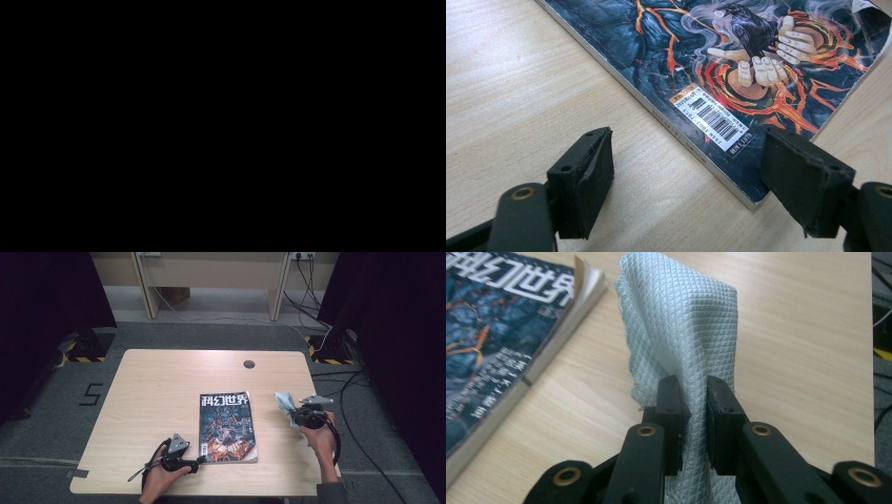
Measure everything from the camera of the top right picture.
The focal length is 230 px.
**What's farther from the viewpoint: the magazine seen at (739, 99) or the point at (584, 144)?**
magazine seen at (739, 99)

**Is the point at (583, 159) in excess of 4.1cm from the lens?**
yes

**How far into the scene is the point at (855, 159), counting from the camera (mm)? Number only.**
123

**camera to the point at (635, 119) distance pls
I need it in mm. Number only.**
122

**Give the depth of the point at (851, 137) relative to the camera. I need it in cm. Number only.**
13

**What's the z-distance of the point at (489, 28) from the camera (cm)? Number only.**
15

